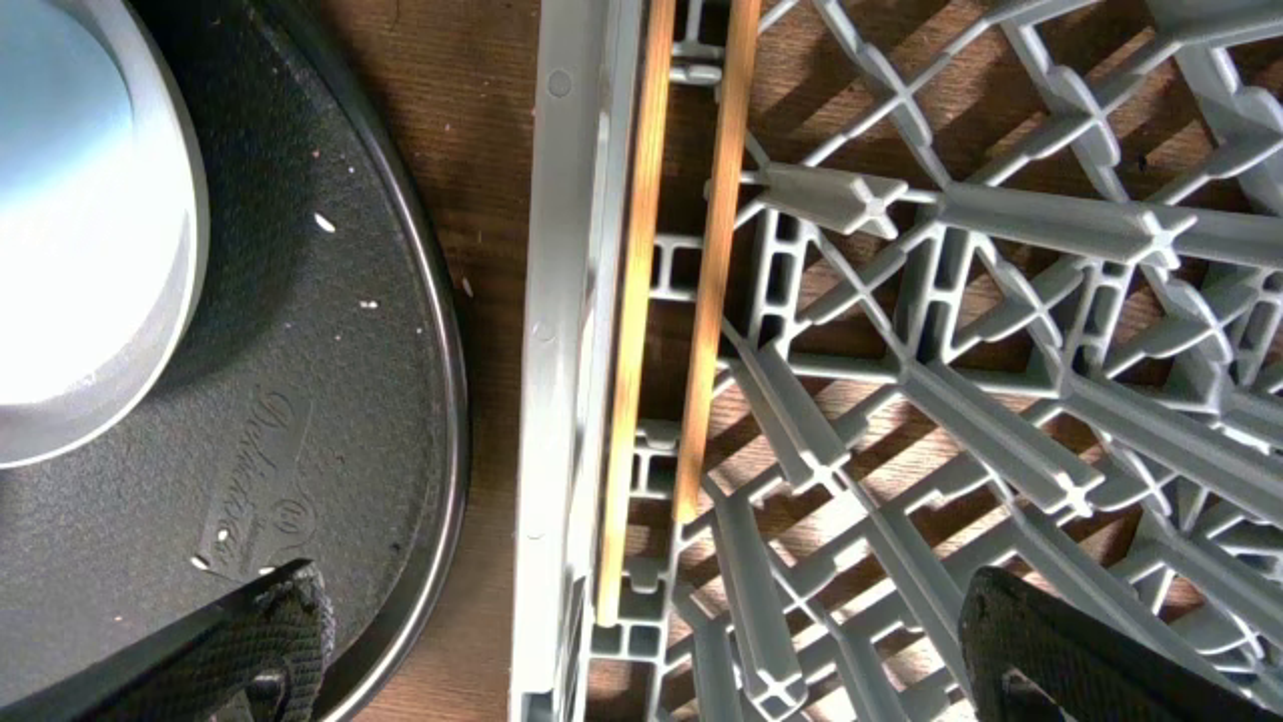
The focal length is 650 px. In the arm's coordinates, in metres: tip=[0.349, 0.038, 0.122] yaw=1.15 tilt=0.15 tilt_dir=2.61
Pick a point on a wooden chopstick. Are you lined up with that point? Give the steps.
Wooden chopstick: at (702, 339)
Spot straight below the gripper: (632, 377)
Offset right in the picture ≈ 0.021 m
Offset up in the picture ≈ 0.010 m
Picture right, in the arm's axes = (cos(yaw), sin(yaw)) = (cos(1.15), sin(1.15)) = (0.408, 0.913)
Picture up, in the arm's axes = (-sin(yaw), cos(yaw)) = (-0.913, 0.408)
Move = offset right · picture right + offset up · picture up = 0.021 · (0.408, 0.913) + 0.010 · (-0.913, 0.408) = (-0.001, 0.023) m
Goal = tip + move = (0.349, 0.038) + (-0.001, 0.023) = (0.348, 0.061) m
Distance to move = √((-0.001)² + 0.023²) = 0.023 m
Lined up (within 0.02 m)? 0.023 ≥ 0.02, so no
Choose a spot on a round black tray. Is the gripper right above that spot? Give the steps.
Round black tray: at (287, 454)
Spot straight below the gripper: (632, 377)
Offset right in the picture ≈ -0.122 m
Offset up in the picture ≈ -0.036 m
Picture right, in the arm's axes = (cos(yaw), sin(yaw)) = (cos(1.15), sin(1.15)) = (0.408, 0.913)
Picture up, in the arm's axes = (-sin(yaw), cos(yaw)) = (-0.913, 0.408)
Move = offset right · picture right + offset up · picture up = -0.122 · (0.408, 0.913) + (-0.036) · (-0.913, 0.408) = (-0.017, -0.126) m
Goal = tip + move = (0.349, 0.038) + (-0.017, -0.126) = (0.332, -0.088) m
Distance to move = √((-0.017)² + (-0.126)²) = 0.127 m
Lined up (within 0.02 m)? 0.127 ≥ 0.02, so no
